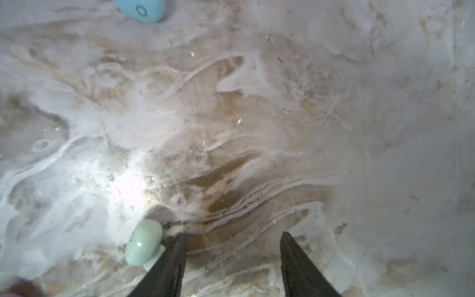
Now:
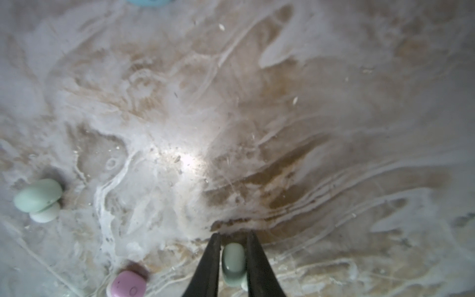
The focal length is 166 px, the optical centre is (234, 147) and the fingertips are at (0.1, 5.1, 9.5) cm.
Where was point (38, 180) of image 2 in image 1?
out of view
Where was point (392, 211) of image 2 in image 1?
[300, 220]
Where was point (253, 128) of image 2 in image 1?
[204, 135]
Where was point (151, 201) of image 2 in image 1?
[80, 195]
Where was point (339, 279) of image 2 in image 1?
[260, 287]
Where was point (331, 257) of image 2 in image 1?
[256, 263]
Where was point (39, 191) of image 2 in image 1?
out of view
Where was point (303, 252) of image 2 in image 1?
[232, 258]
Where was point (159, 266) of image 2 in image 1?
[64, 284]
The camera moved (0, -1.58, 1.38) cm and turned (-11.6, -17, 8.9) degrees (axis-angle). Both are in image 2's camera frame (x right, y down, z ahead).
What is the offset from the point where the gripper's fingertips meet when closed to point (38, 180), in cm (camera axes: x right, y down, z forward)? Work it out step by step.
Match in image 1: out of view, so can't triangulate
Depth ≈ 10.1 cm
Right of the camera = (x - centre x) × depth / focal length = (38 - 234) × 10.1 / 166 = -11.9 cm
Down from the camera = (y - centre y) × depth / focal length = (180 - 147) × 10.1 / 166 = 2.0 cm
Offset = (right, down, depth) - fingertips = (-11.9, 2.0, 10.1) - (0.1, 5.1, 9.5) = (-12.0, -3.1, 0.6) cm
Would closing now pinch that exact spot? no
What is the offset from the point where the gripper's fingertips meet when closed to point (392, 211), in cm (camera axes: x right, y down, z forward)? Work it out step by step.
Match in image 1: (300, 220)
Lens distortion: small
With the camera's turn undone = (300, 220) rotated by (11.6, 17, -8.9) degrees = (370, 176)
Parallax in y = 176 - 211 = -35 px
Pixels from centre = 176 - 147 = 29 px
Depth = (focal length × move down - pixels from centre × move ahead) / parallax = (166 × (-1.58) - 29 × 1.38) / (-35) = (-262.28 - 40.02) / (-35) = -302.3 / (-35) = 8.6 cm
Right of the camera ≈ 8.3 cm
Down from the camera ≈ 3.1 cm
Offset = (right, down, depth) - fingertips = (8.3, 3.1, 8.6) - (0.1, 5.1, 9.5) = (8.2, -2.0, -0.9) cm
Would closing now pinch that exact spot? no
